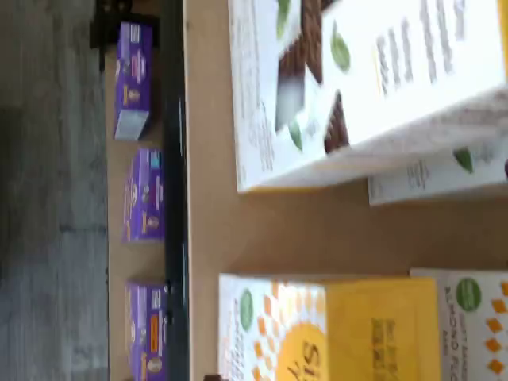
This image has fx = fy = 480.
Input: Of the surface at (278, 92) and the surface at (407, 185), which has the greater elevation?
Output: It's the surface at (278, 92).
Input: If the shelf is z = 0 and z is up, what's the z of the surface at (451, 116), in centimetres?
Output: Its height is 17cm.
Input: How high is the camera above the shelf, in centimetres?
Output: The camera is at 28cm.
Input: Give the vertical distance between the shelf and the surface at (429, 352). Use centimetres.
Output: It's 13cm up.
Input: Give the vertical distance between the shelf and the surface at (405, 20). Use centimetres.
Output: Its height is 17cm.
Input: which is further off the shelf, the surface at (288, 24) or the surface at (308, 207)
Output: It's the surface at (288, 24).
